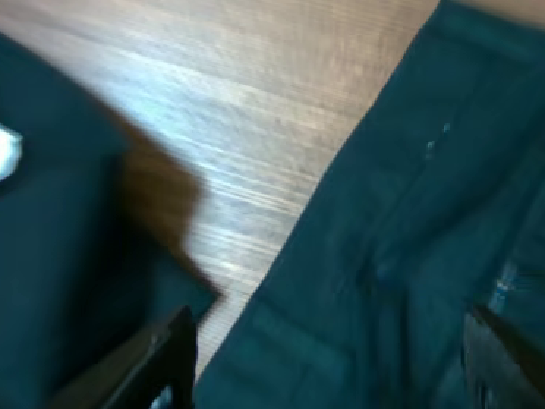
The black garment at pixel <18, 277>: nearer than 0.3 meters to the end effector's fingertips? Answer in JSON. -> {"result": true}
